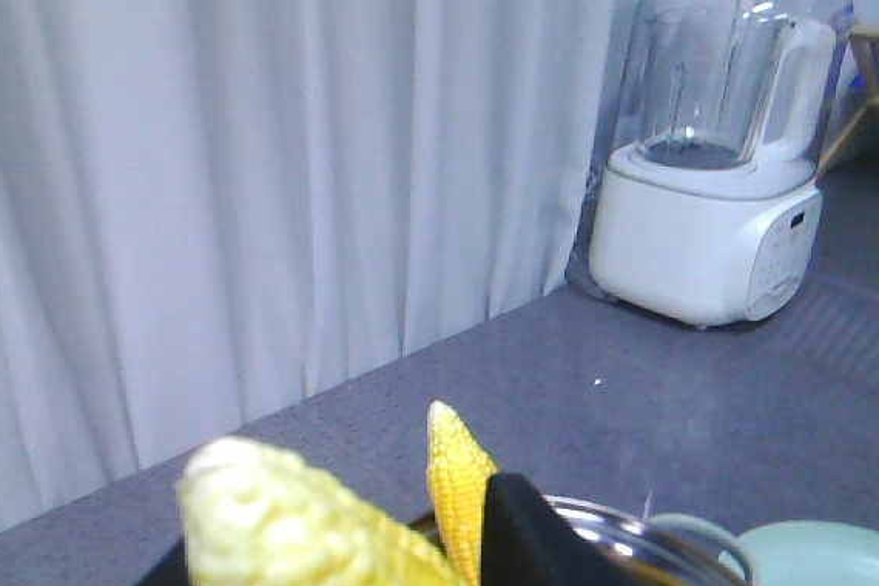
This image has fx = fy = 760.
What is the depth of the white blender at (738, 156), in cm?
82.0
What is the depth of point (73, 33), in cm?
52.7
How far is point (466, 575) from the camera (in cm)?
39.8
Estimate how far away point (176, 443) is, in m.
0.715
